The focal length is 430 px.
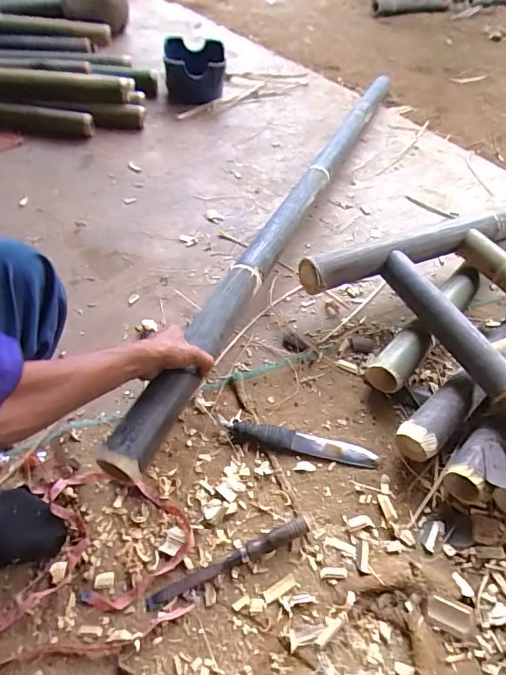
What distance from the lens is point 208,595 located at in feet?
1.923

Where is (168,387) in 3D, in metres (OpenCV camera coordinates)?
(-0.123, 0.072, 0.617)

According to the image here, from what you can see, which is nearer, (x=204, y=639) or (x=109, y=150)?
(x=204, y=639)

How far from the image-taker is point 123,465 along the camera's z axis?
1.780ft

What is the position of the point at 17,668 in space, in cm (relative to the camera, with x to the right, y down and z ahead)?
(-29.0, 40.8, 52.5)

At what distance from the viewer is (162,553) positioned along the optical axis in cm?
61.0

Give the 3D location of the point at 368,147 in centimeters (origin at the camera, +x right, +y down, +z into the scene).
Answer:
(34.4, -56.6, 127.3)

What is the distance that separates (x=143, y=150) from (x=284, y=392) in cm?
78.8

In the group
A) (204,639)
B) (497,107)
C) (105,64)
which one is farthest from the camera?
(497,107)

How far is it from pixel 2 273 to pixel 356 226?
2.753ft

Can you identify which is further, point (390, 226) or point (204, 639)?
point (390, 226)

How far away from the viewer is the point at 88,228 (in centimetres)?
97.5

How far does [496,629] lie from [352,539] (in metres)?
0.213

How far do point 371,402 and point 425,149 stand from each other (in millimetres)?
926

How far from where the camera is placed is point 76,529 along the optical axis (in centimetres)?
60.8

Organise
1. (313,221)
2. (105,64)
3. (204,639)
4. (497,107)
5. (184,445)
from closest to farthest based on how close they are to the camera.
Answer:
(204,639)
(184,445)
(313,221)
(105,64)
(497,107)

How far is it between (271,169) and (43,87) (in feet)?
2.047

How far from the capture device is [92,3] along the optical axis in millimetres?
1446

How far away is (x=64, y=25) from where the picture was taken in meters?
1.253

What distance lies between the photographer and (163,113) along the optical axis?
1247mm

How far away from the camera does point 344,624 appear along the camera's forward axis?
0.580 m

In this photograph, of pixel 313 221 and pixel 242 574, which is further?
pixel 313 221

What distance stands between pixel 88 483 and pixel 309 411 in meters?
0.380
